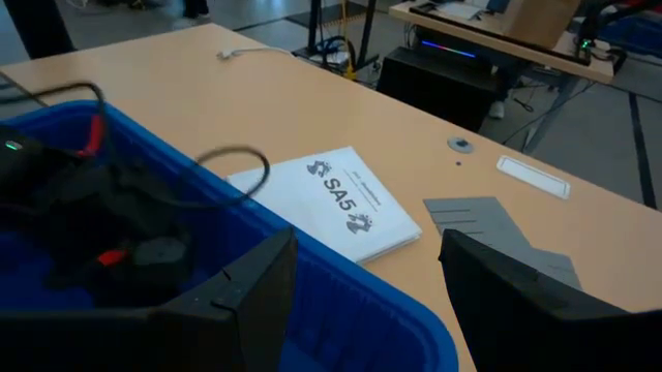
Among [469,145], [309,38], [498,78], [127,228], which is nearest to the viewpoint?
[127,228]

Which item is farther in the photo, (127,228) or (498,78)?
(498,78)

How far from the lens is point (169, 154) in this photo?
0.407m

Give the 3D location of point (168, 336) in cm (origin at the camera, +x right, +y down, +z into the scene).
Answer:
(-1.9, 1.7, 3.9)

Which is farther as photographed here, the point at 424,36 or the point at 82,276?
the point at 424,36

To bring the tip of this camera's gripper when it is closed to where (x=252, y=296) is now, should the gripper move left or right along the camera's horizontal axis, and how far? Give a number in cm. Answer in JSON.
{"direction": "left", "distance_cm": 2.6}

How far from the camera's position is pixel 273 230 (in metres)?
0.345

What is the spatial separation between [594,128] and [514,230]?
288.1 centimetres

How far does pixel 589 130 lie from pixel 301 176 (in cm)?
309.0

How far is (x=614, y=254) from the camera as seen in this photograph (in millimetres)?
704

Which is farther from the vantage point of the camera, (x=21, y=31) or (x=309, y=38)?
(x=309, y=38)

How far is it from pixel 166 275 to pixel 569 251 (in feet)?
2.449

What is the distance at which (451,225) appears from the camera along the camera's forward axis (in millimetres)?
697

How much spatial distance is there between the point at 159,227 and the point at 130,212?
3.0 cm

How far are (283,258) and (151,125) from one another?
0.864 metres

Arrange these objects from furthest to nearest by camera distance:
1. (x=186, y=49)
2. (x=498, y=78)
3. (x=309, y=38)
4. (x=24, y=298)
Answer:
(x=309, y=38) > (x=498, y=78) > (x=186, y=49) > (x=24, y=298)

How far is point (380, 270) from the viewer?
0.588 metres

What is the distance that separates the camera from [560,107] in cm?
212.5

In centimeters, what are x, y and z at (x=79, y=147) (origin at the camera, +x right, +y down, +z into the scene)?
(-34.8, -5.5, 45.6)

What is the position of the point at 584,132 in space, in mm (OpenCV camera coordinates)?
(2091, -456, 2773)

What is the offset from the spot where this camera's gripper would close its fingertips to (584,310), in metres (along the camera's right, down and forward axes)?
(0.034, 0.003, -0.050)

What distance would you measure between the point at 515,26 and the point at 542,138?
3.516 feet

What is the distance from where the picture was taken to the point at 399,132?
0.950 meters

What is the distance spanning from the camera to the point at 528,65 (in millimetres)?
1947

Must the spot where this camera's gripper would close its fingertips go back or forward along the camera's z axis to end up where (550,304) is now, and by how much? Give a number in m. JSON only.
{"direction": "back", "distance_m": 0.048}

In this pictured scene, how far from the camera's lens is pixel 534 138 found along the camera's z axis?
7.653 feet

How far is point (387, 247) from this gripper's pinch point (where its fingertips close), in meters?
0.519
